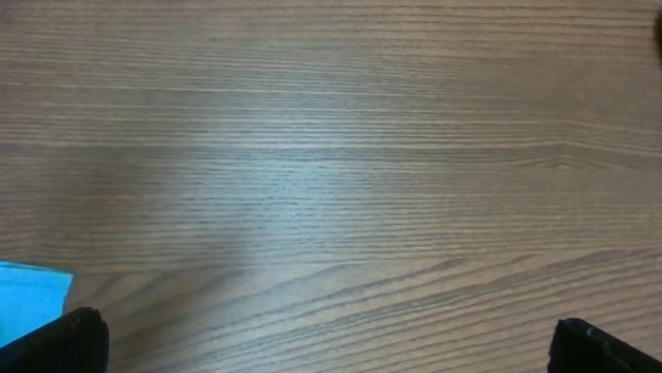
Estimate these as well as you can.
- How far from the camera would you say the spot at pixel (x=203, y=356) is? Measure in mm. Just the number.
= 340
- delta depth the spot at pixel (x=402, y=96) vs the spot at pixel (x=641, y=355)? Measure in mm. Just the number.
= 322
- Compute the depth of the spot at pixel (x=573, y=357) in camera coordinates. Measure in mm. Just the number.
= 88
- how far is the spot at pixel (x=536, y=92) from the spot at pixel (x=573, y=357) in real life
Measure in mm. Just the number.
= 398
